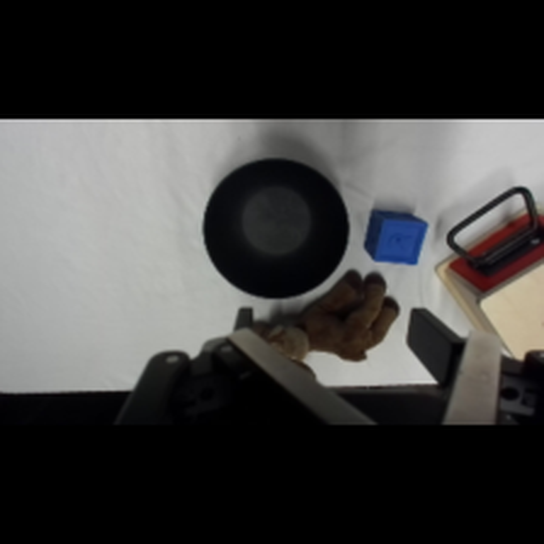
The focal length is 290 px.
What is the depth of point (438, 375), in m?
0.124
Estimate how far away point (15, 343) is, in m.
0.502
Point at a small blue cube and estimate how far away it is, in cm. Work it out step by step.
Pixel: (392, 236)
Endpoints: (393, 260), (398, 214)
Size in pixels = √((398 - 393)² + (260 - 214)²) = 46 px
Physical size ≈ 5.7 cm
Depth = focal length · physical size / size in pixels = 290 · 5.7 / 46 = 35.9 cm
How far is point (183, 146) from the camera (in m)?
0.376
